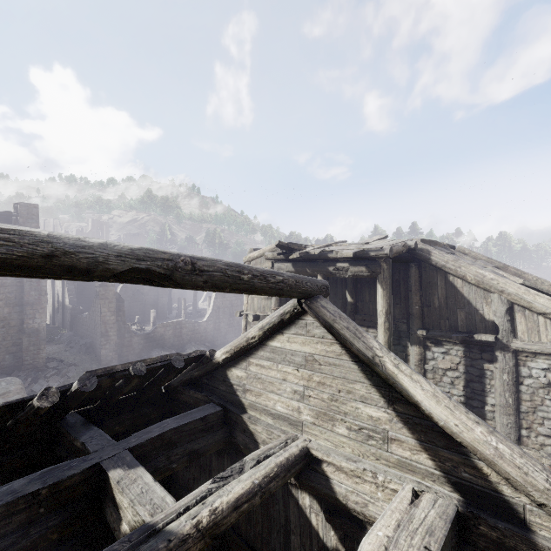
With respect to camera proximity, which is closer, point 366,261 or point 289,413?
point 289,413

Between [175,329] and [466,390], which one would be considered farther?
[175,329]

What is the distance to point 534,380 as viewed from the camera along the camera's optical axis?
760 centimetres

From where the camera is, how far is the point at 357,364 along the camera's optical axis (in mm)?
4534

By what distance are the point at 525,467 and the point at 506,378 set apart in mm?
6181

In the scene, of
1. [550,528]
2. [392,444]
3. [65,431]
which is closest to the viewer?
[550,528]

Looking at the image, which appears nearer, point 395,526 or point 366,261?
point 395,526

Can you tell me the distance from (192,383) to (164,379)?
1.17 meters

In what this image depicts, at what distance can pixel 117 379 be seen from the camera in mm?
5374

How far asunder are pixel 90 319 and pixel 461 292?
29538 mm

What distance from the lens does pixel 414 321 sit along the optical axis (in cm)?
970

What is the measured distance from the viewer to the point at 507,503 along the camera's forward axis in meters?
3.23

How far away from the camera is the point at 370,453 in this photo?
14.0 ft

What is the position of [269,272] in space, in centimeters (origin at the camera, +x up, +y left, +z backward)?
(4, 9, -433)

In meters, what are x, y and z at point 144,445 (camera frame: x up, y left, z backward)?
(-2.88, 2.21, -4.73)

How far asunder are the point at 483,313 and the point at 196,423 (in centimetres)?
860

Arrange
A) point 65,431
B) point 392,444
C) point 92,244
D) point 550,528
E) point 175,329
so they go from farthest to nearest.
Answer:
point 175,329, point 65,431, point 392,444, point 550,528, point 92,244

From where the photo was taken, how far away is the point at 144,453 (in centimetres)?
473

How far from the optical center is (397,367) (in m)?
4.05

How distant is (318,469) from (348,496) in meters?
0.58

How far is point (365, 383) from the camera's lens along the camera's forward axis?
4422mm

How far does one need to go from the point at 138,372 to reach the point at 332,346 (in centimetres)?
356

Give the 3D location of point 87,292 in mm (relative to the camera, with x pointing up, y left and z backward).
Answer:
(-2559, 27070, -40102)
